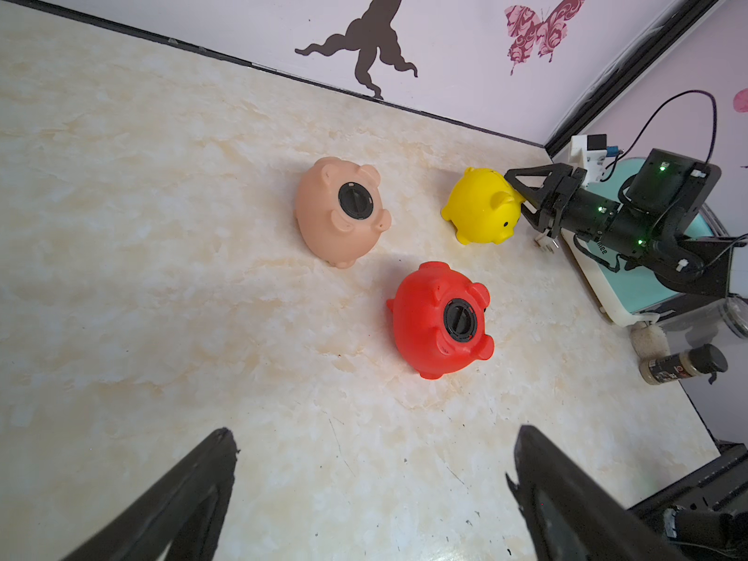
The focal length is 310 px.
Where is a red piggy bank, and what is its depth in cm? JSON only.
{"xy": [438, 306], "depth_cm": 32.2}
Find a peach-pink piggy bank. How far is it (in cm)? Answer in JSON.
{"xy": [341, 215], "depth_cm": 33.5}
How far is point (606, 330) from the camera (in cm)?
56.5
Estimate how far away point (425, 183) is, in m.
0.567
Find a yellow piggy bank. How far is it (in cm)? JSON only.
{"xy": [482, 209], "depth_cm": 46.1}
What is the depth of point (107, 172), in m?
0.356
